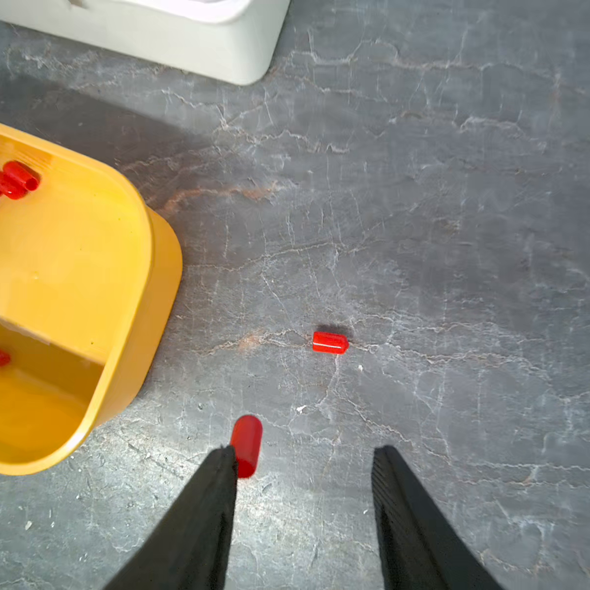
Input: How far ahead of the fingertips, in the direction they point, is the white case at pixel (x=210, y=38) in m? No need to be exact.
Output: 0.18 metres.
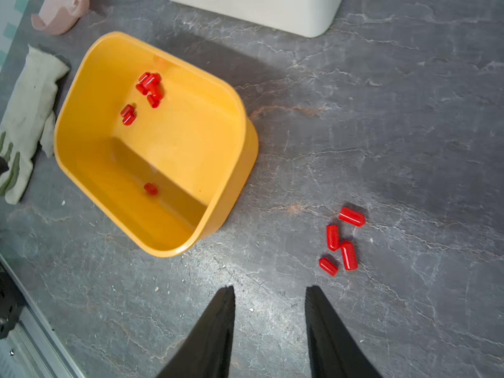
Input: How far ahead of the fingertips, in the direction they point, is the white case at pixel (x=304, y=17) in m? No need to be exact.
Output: 0.20 metres.
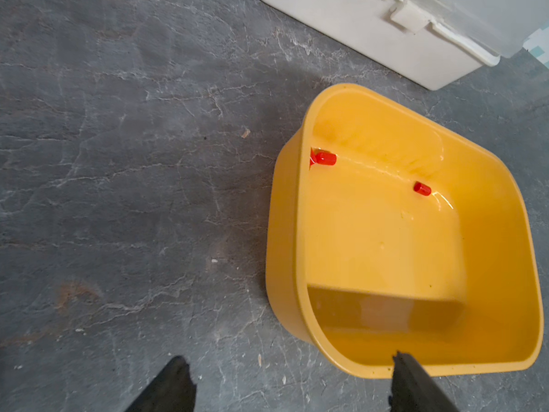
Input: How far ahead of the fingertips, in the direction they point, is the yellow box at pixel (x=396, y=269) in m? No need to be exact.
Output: 0.15 metres.
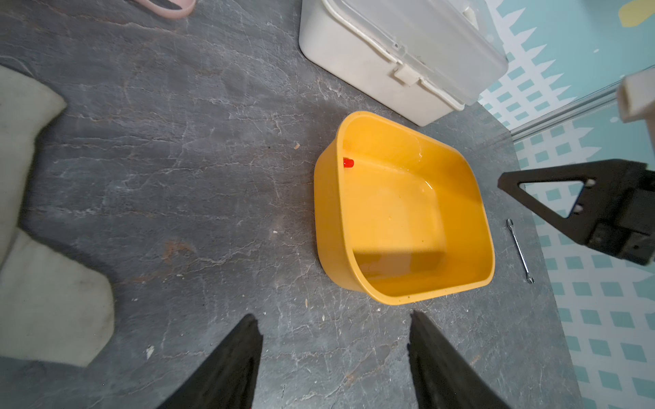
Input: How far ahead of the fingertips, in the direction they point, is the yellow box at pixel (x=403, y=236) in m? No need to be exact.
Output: 0.18 metres.
